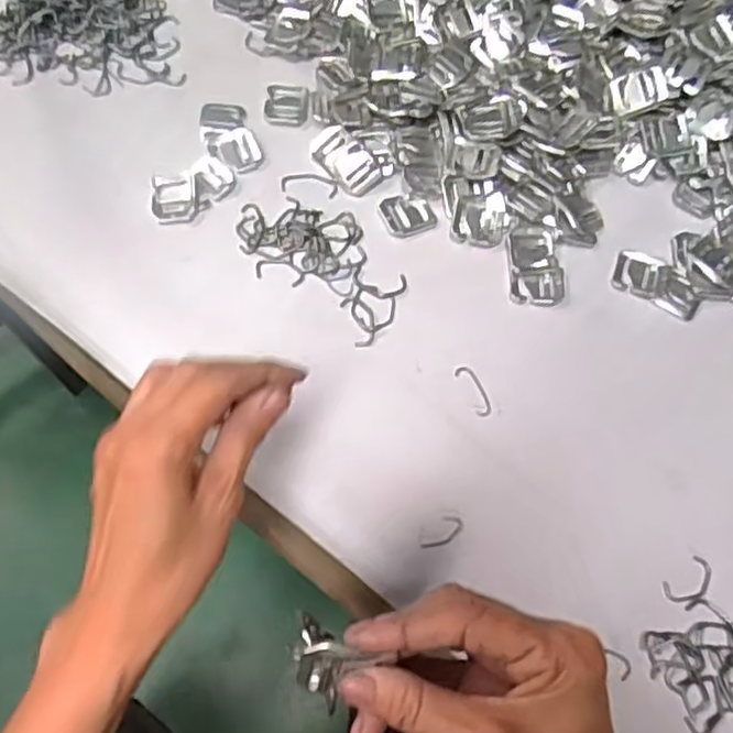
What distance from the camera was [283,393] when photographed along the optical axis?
1.054ft

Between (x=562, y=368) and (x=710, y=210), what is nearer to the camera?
(x=562, y=368)

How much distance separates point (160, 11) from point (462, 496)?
0.428 meters

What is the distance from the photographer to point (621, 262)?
489mm

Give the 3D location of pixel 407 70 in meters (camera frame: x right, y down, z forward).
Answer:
(0.029, -0.209, 0.517)

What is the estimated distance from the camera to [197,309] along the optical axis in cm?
46.9

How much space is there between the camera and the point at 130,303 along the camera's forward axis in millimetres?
468

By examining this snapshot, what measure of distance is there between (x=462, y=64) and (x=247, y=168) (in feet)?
0.574

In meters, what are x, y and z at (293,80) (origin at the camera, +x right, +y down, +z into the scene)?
(-0.053, -0.209, 0.535)

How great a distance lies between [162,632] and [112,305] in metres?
0.241

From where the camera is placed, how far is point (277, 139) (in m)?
0.516

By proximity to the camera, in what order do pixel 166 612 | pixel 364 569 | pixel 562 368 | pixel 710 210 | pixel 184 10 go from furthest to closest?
pixel 184 10
pixel 710 210
pixel 562 368
pixel 364 569
pixel 166 612

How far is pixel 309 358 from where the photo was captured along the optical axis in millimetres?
455

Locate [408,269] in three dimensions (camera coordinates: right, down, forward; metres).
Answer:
(0.028, -0.064, 0.482)

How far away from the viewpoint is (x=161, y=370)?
32.8 cm

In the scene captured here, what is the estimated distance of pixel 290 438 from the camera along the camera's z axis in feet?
1.421

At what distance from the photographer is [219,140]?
1.681ft

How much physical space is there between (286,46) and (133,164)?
0.475 feet

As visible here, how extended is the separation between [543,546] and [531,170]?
25.1cm

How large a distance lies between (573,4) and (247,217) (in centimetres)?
29.2

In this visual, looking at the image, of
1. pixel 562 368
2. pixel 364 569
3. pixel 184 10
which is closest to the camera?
pixel 364 569

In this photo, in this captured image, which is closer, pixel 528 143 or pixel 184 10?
pixel 528 143

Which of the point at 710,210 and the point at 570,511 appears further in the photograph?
the point at 710,210
